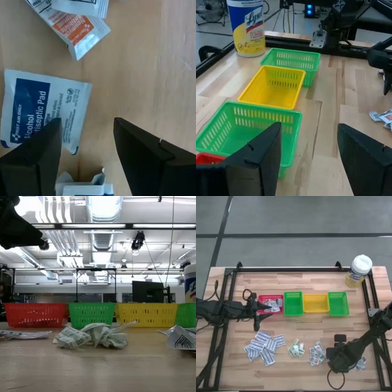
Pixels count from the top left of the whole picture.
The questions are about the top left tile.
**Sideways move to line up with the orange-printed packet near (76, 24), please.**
left by 1.0 cm

